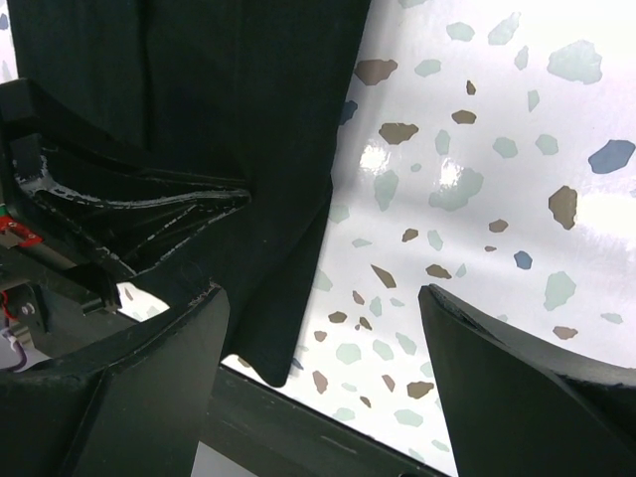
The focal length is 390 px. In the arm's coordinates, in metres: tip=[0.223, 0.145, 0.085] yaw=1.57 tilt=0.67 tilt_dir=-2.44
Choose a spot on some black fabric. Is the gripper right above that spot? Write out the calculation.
Black fabric: at (229, 86)
Going straight down, the gripper lands at: (388, 229)
Error right in the picture ≈ -0.095 m
Error up in the picture ≈ 0.073 m
Picture right, in the arm's axes = (cos(yaw), sin(yaw)) = (cos(1.57), sin(1.57)) = (0.001, 1.000)
Picture up, in the arm's axes = (-sin(yaw), cos(yaw)) = (-1.000, 0.001)
Move = error right × picture right + error up × picture up = -0.095 × (0.001, 1.000) + 0.073 × (-1.000, 0.001) = (-0.073, -0.095) m
Target = tip + move = (0.223, 0.145) + (-0.073, -0.095) = (0.150, 0.050) m
Length of the move = √((-0.073)² + (-0.095)²) = 0.120 m
Lined up (within 0.02 m)? 0.120 ≥ 0.02, so no
